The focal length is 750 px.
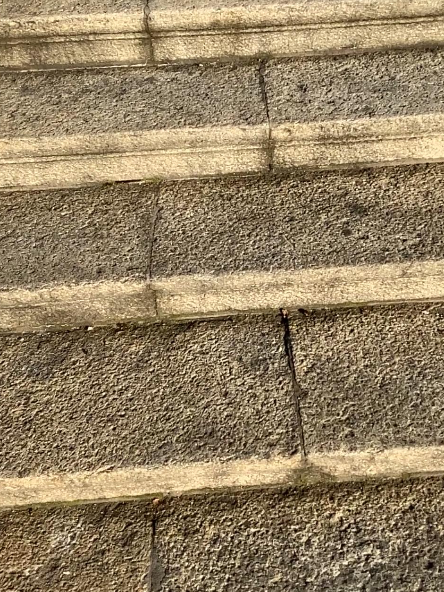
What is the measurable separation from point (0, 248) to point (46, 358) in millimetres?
238

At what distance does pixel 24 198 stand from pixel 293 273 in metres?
0.63

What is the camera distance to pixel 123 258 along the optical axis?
144cm

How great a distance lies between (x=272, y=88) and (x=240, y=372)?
670mm

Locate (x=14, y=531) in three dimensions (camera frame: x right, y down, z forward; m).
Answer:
(-0.35, 0.40, 1.32)

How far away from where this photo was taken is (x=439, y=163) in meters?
1.61

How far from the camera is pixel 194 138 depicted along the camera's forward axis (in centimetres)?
157

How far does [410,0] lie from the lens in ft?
5.55

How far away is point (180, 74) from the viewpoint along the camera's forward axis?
5.72ft

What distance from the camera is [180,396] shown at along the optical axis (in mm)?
1353

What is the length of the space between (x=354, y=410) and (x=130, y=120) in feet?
2.56

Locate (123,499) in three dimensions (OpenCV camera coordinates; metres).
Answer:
(-0.16, 0.34, 1.28)

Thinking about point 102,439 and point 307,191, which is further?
point 307,191

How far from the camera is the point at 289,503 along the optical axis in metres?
1.32

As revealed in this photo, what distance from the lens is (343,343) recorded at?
1.43 meters

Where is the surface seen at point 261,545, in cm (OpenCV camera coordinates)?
(7, 41, 126)

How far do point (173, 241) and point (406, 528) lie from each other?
67 centimetres

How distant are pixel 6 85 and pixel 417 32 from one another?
96cm

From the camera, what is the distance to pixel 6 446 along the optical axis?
4.24 ft
